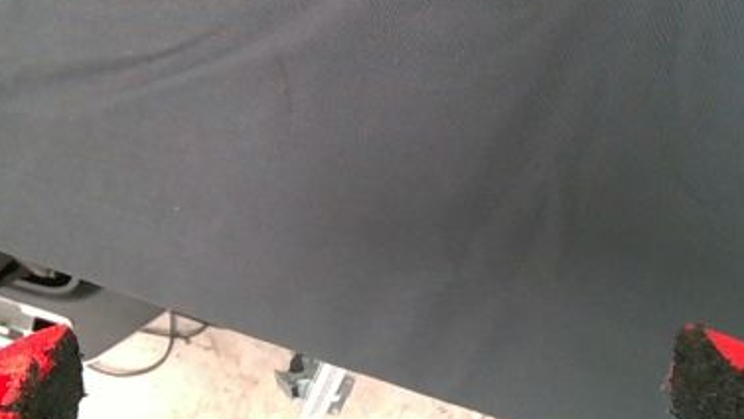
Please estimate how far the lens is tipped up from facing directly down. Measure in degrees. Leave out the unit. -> 30
